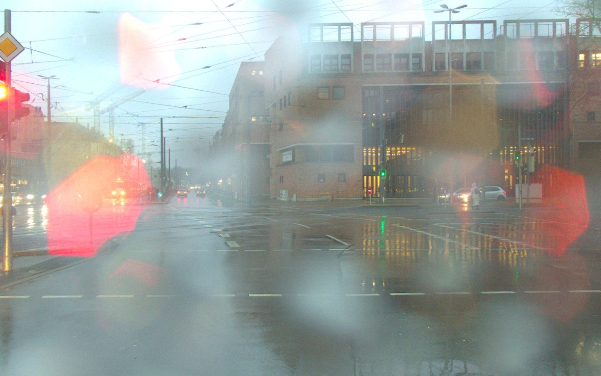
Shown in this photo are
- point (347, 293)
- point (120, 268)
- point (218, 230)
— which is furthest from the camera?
point (218, 230)

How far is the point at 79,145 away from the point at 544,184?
1587 inches

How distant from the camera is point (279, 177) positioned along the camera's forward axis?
76839 millimetres

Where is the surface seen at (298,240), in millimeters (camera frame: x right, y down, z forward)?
(-262, 6115, 68269)

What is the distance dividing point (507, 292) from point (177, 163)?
169 ft

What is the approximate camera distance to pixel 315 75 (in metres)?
67.9

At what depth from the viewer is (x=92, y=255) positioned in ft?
41.8

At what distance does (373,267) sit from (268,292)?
345cm

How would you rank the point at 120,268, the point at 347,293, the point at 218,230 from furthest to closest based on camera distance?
the point at 218,230
the point at 120,268
the point at 347,293

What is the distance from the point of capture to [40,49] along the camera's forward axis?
1048 cm

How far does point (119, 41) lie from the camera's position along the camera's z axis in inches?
432

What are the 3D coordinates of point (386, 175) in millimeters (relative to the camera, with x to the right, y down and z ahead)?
(9031, -1241, 58580)

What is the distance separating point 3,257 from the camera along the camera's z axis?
43.2 feet

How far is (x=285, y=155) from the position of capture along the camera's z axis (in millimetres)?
74323

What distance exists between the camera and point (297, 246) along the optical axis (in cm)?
6812

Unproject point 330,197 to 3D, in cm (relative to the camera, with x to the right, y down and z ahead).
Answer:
(346, 103, 6522)

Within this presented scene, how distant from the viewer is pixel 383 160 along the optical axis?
192ft

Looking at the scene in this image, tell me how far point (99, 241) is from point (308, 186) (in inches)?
2044

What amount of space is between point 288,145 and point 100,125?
60443mm

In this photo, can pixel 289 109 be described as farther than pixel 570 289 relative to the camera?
Yes

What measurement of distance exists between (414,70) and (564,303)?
61276 mm

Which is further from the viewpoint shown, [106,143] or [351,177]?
[351,177]
